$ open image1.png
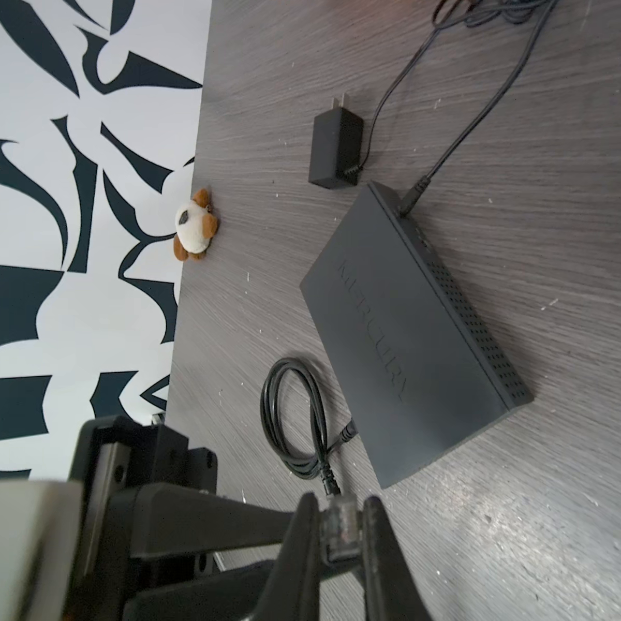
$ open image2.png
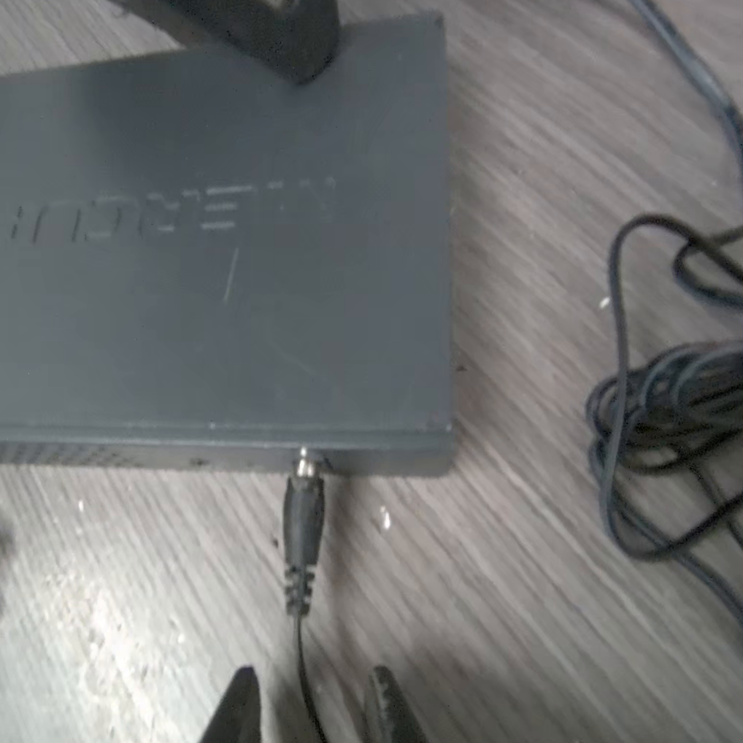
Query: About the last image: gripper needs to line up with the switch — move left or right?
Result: Left.
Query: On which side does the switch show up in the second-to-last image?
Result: Right.
